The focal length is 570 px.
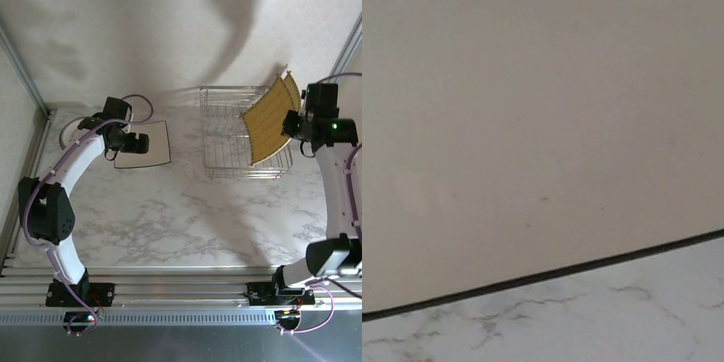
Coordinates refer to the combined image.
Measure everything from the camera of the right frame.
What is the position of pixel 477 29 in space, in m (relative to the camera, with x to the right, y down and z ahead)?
(-0.028, -0.065, 0.253)

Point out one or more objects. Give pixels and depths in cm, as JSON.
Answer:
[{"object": "white square plate", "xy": [560, 76], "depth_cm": 25.2}]

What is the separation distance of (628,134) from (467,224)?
8.0 centimetres

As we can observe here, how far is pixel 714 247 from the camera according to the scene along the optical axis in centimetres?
24.8

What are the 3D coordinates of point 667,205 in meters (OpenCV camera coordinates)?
(0.055, 0.011, 0.247)

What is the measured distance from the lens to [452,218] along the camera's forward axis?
24.5 centimetres

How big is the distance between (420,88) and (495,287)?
92 millimetres

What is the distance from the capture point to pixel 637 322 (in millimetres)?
244

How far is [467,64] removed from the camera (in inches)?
9.90

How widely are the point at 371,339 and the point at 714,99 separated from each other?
0.182 meters

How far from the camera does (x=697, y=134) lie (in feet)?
0.822

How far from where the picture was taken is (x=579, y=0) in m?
0.254

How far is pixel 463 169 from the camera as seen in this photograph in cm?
24.8

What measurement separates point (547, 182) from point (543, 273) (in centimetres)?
4.1

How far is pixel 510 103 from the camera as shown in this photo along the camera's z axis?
25.1 centimetres
